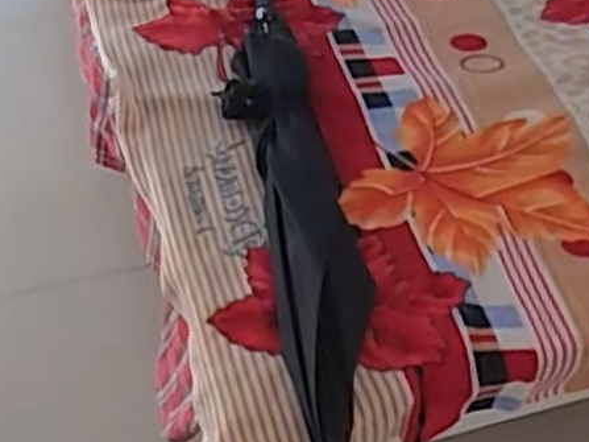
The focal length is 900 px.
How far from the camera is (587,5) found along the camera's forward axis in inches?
53.71

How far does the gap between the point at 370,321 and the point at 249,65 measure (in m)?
0.400

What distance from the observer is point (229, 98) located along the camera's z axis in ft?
3.967

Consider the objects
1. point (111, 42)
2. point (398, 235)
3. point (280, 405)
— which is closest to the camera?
point (280, 405)

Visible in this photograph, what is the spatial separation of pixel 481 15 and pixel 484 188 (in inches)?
11.78

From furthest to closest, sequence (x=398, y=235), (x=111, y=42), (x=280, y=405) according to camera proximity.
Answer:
(x=111, y=42), (x=398, y=235), (x=280, y=405)

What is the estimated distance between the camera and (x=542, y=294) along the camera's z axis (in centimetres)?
111.2

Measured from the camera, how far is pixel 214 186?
3.846 ft

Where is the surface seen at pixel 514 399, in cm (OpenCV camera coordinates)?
(25.6, 21.0, 108.7)

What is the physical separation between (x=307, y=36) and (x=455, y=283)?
429mm

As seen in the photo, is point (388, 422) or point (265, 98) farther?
point (265, 98)

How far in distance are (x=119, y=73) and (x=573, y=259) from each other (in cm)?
64.4

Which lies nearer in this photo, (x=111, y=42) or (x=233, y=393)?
(x=233, y=393)

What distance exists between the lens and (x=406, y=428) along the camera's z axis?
103.8cm

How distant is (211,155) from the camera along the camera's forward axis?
3.925ft

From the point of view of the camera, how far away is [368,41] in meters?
1.285

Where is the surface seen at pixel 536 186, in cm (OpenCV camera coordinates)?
(30.4, -4.2, 118.9)

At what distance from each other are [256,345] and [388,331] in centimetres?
15.4

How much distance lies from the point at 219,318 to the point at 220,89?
13.39 inches

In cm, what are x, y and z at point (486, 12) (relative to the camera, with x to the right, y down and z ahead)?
(27.1, -29.8, 134.7)

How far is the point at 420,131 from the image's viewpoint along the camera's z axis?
47.70 inches

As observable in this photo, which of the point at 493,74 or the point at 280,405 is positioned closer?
the point at 280,405

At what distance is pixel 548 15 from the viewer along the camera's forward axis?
134.4 centimetres
